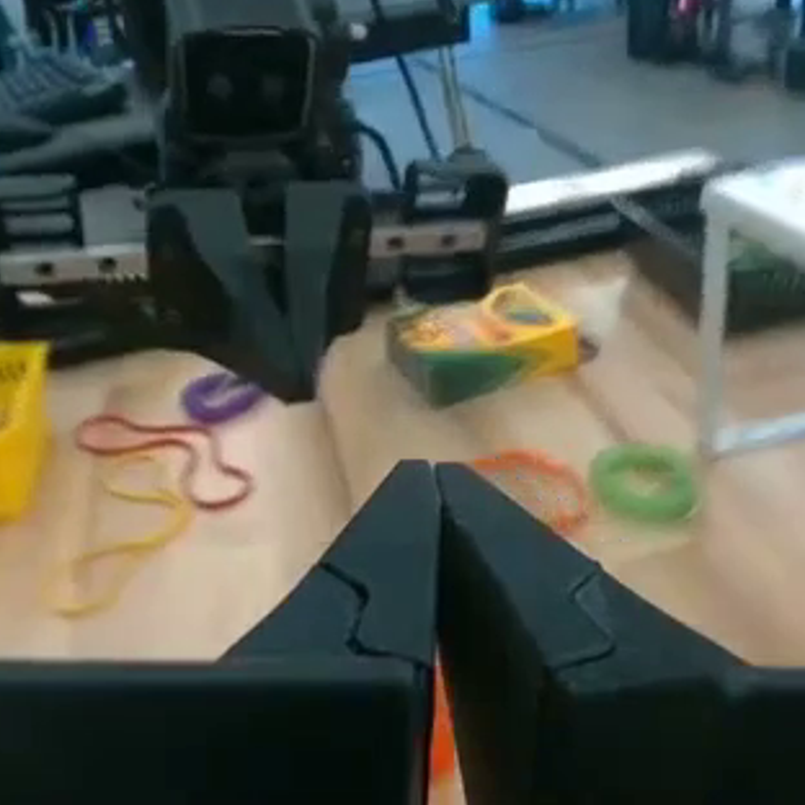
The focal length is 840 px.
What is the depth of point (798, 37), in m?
3.643
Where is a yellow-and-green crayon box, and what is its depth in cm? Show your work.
Position in the image: (501, 341)
Opposite edges: (399, 366), (573, 318)
Size in the image = √((573 − 399)² + (366 − 318)²) = 180 px
Actual size ≈ 10.7 cm
Depth = focal length × actual size ÷ size in the image = 840 × 10.7 ÷ 180 = 49.9 cm
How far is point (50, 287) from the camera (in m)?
0.286
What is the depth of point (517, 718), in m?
0.067
